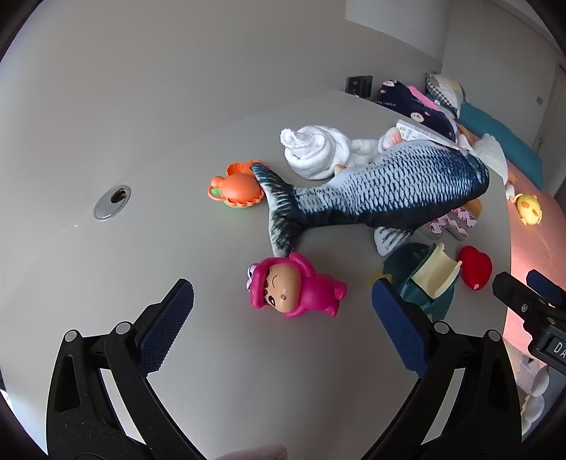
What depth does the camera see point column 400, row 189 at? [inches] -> Around 6.3 inches.
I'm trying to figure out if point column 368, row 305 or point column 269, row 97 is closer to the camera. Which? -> Point column 368, row 305 is closer to the camera.
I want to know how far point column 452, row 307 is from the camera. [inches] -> Estimated at 5.8 inches.
